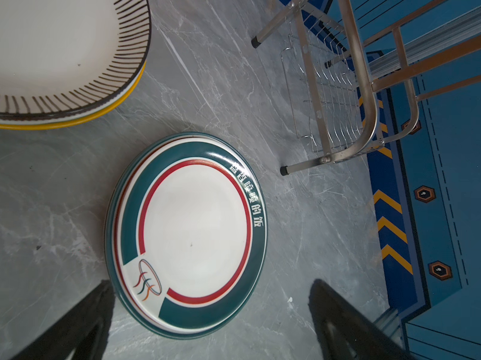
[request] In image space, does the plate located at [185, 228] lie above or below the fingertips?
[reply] above
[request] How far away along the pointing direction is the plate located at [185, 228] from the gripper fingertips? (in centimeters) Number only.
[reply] 10.4
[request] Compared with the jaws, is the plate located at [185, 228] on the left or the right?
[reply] left
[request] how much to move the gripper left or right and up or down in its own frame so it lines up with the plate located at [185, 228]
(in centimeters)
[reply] 3.0 to the left and 5.2 down
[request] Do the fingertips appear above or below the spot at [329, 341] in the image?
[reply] above
